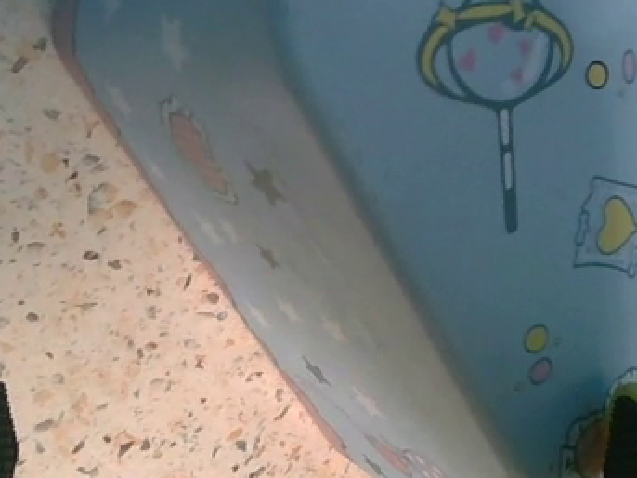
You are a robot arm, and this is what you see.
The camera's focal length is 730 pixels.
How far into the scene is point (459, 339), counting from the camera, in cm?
7.9 centimeters

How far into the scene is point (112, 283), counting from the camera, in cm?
13.2 centimeters

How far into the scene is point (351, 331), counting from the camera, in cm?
9.7 centimeters

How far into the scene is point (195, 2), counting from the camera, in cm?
7.1 centimeters

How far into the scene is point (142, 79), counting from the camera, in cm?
9.3 centimeters

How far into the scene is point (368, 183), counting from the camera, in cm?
6.7 centimeters

